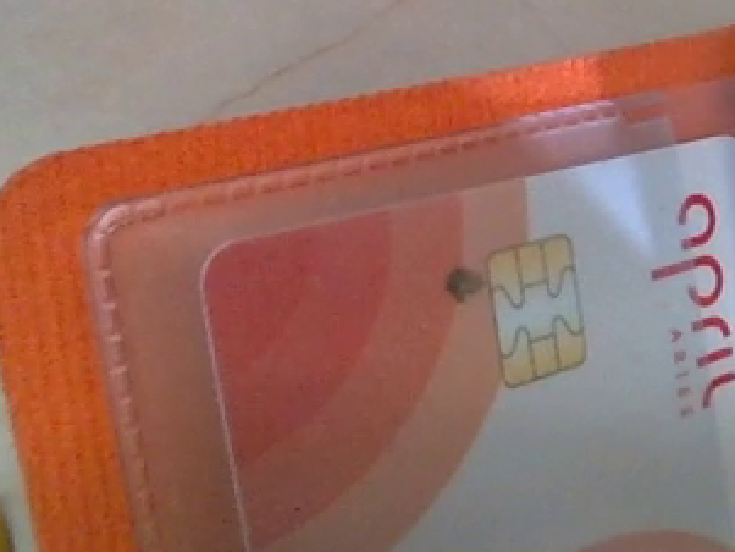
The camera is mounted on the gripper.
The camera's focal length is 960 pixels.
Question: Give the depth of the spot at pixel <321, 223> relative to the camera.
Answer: about 8.2 centimeters

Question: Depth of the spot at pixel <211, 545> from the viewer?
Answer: about 8.2 centimeters

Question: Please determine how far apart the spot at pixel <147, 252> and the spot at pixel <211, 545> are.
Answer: about 2.5 centimeters

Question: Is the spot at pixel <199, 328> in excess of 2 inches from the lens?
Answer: yes

